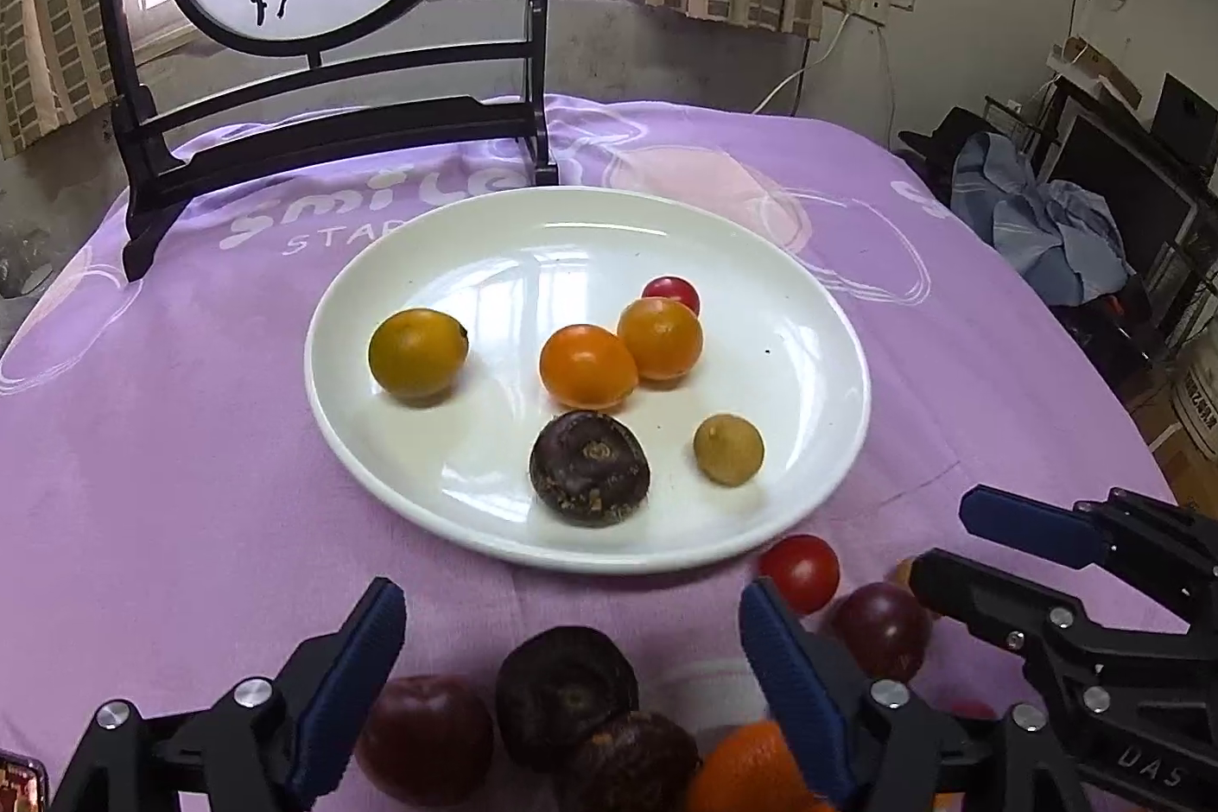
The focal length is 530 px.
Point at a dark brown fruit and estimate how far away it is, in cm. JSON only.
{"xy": [567, 694], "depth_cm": 14.1}
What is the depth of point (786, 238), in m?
0.330
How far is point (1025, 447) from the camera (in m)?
0.235
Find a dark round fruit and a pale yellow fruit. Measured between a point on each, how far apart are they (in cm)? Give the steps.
Dark round fruit: at (590, 470), depth ≈ 17.9 cm
Pale yellow fruit: at (728, 448), depth ≈ 19.1 cm
Difference across the image ≈ 5.2 cm
Depth difference = 19.1 − 17.9 = 1.2 cm
Total distance = √(difference across the image² + depth difference²) = √(5.2² + 1.2²) = 5.3 cm
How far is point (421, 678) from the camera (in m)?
0.139
